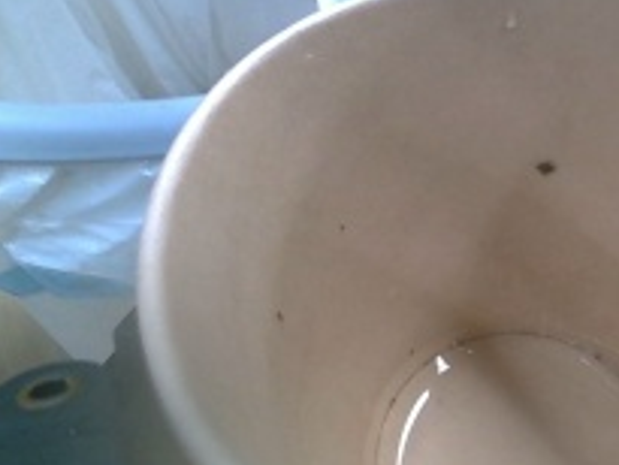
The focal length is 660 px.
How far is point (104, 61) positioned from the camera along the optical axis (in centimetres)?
35.7

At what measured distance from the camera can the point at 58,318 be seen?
0.974 feet

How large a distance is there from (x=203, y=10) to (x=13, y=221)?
19.2 cm

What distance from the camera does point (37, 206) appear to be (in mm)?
194

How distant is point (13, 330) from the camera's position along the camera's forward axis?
1.400 ft

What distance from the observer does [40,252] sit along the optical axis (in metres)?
0.210

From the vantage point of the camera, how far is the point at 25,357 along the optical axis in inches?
16.40

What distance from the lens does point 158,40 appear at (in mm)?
362

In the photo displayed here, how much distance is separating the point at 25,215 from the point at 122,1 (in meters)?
0.180

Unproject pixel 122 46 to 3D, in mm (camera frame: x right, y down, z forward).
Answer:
(-93, -96, 357)

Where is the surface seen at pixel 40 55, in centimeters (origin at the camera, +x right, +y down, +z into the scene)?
(-11.9, -8.0, 32.2)

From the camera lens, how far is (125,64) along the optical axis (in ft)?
1.196

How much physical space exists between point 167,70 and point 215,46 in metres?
0.029

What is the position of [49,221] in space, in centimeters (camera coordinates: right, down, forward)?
(-7.0, -0.3, 19.9)

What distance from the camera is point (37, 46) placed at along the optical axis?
1.047ft
